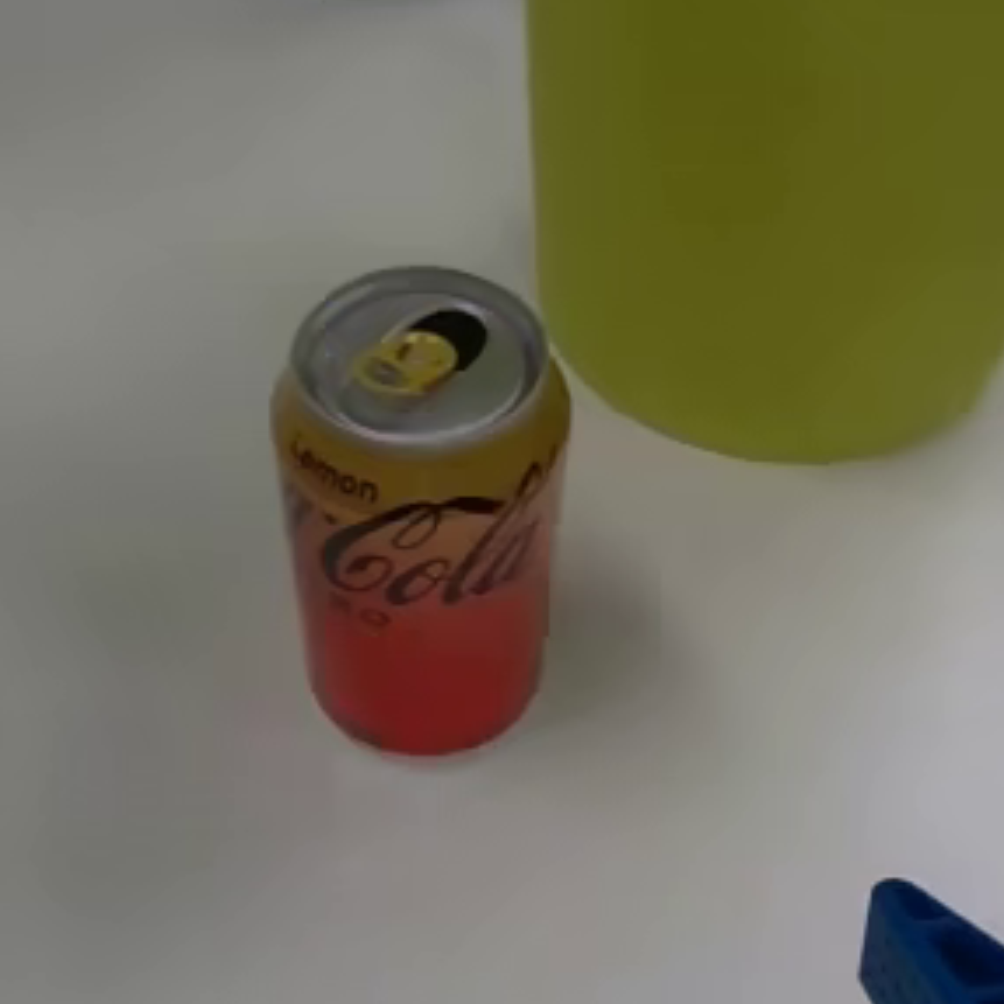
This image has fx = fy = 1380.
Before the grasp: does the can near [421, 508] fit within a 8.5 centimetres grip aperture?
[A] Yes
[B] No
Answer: A
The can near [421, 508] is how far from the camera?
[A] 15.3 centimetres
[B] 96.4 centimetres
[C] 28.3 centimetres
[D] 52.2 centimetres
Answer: C
